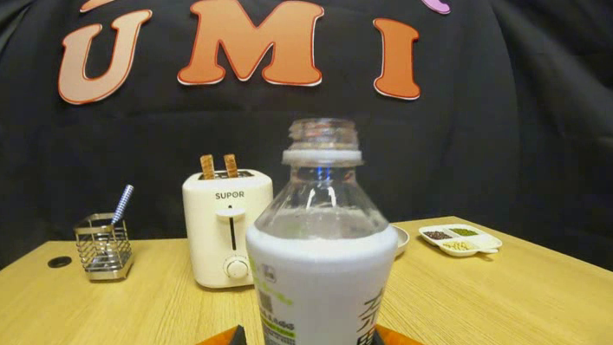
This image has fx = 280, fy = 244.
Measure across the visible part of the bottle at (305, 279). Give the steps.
True span ≈ 5.0 cm
Opposite edges: (256, 287), (390, 268)
Span in pixels = sqrt((390 - 256)^2 + (287 - 268)^2) = 135 px
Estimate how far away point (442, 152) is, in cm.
76.1
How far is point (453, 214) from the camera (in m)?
0.83
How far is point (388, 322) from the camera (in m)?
0.27
